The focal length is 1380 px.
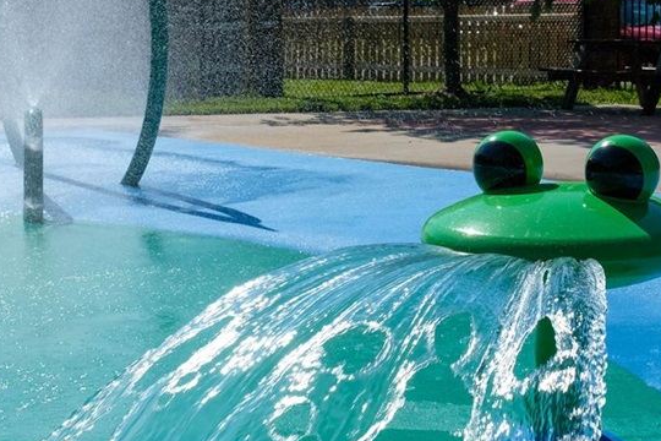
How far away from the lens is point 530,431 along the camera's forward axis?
12.5 feet

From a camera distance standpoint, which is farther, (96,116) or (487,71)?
(487,71)

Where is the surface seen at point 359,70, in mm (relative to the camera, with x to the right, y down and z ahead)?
(483, -2548, 23632)

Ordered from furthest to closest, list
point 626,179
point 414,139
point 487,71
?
point 487,71 > point 414,139 > point 626,179

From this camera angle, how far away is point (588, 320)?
3.44 meters

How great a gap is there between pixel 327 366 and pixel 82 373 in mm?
964

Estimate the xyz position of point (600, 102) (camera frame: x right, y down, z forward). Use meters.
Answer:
(3.70, -1.62, 19.30)

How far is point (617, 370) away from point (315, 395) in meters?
1.30

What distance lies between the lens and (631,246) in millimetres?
3457

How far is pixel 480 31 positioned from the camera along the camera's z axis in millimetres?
22398

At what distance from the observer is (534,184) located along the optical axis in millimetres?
3770

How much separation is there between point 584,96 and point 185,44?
19.4 ft

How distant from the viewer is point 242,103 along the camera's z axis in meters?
18.7

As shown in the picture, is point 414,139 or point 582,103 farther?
point 582,103

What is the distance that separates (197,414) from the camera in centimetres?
385

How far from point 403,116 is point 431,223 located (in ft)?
44.0

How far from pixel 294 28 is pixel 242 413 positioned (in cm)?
2131

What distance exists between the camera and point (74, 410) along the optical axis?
4.88 meters

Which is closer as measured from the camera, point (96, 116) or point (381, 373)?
point (381, 373)

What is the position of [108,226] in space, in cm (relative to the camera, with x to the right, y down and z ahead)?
(-143, 4, 888)

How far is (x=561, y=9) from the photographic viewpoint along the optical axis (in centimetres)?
2383

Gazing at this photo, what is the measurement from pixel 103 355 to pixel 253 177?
220 inches

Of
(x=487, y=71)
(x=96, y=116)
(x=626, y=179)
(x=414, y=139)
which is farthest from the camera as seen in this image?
(x=487, y=71)
